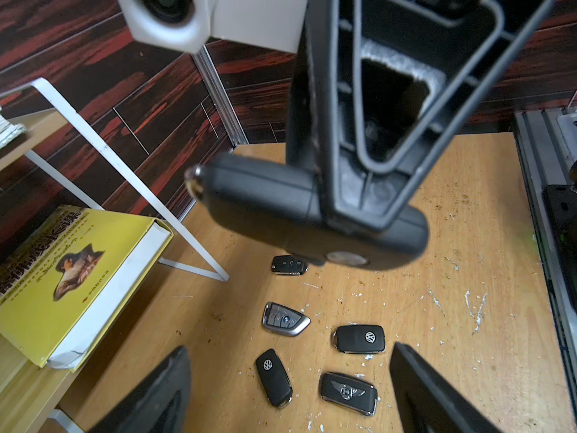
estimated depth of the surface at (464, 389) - 0.28 metres.
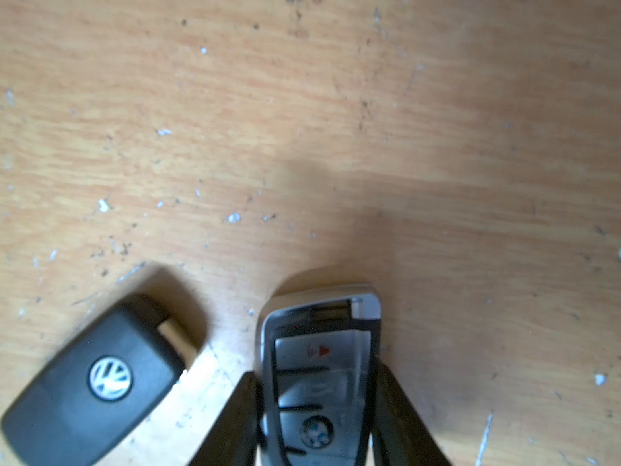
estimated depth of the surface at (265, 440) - 0.07 metres.
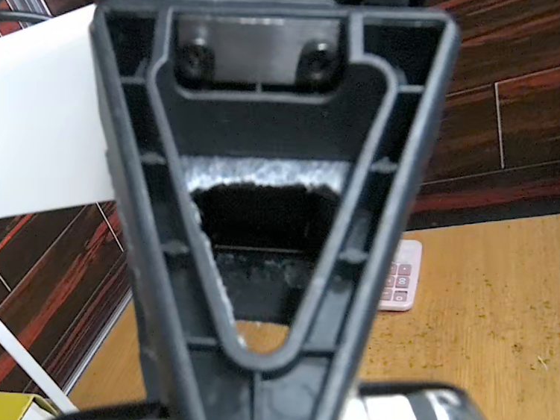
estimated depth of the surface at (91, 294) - 0.79 metres.
